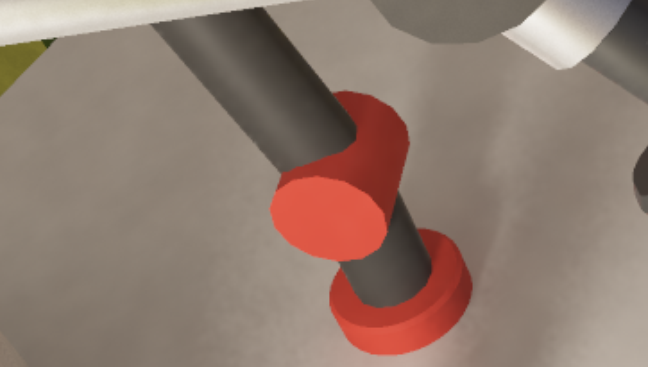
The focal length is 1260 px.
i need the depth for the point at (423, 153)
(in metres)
The distance between the lens and the point at (423, 153) is 1.22 meters.
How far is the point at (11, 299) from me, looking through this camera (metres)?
From the viewpoint of this photo, the point at (11, 299) is 1.30 meters away.
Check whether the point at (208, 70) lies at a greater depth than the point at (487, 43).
No
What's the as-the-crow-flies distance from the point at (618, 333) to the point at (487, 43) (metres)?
The direct distance between the point at (618, 333) and the point at (487, 43) works out to 0.44 meters.
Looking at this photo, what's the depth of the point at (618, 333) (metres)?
The point at (618, 333) lies at roughly 0.96 meters from the camera.
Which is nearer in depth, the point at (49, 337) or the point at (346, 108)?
Comparing the point at (49, 337) and the point at (346, 108), the smaller distance from the camera belongs to the point at (346, 108).
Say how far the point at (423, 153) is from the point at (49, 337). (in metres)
Taking depth into account, the point at (423, 153) and the point at (49, 337) are 0.40 meters apart.
